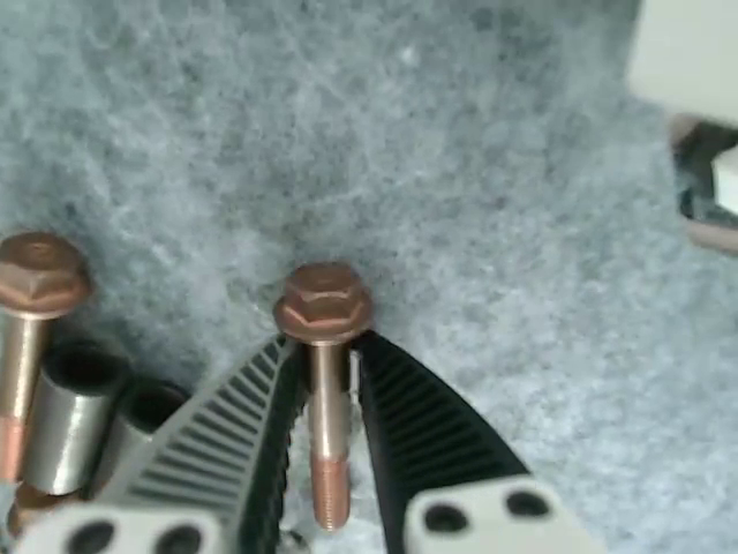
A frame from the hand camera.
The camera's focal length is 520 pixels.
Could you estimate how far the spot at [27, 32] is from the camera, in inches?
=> 3.8 inches
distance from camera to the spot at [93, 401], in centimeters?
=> 11.7 centimeters
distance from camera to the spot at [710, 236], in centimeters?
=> 10.7 centimeters
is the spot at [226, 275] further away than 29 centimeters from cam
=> no
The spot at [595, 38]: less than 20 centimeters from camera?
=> yes
